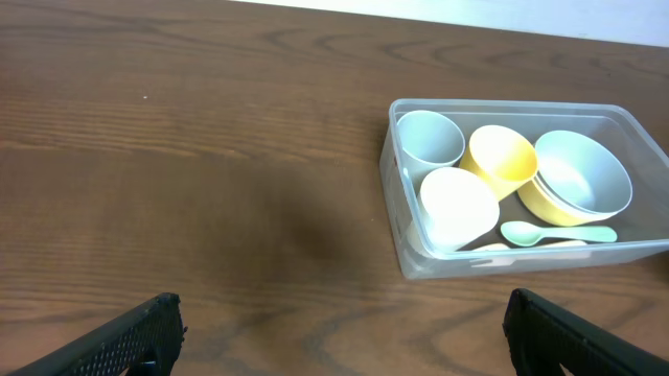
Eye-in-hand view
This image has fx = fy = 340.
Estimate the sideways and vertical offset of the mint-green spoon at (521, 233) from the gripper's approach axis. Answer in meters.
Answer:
0.219 meters right and 0.152 meters down.
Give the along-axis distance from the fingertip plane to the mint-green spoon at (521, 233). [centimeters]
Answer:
26.7 centimeters.
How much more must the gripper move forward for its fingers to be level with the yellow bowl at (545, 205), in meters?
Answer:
0.272 meters.
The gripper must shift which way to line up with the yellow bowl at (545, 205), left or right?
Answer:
Right.
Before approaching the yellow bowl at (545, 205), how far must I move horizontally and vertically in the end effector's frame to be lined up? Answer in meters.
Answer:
0.241 meters right and 0.116 meters down.
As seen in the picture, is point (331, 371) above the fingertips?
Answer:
No.
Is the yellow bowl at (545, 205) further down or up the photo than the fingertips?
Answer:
Up.
